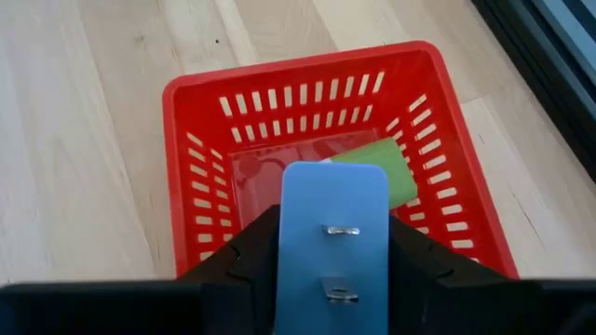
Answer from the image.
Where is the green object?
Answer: The green object is in the red basket.
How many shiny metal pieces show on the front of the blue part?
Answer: Two
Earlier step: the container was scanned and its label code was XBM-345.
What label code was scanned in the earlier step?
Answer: XBM-345
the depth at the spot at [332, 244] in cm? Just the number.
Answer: 7.8
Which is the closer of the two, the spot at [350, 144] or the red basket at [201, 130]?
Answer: red basket at [201, 130]
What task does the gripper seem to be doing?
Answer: Picking or placing items in a basket
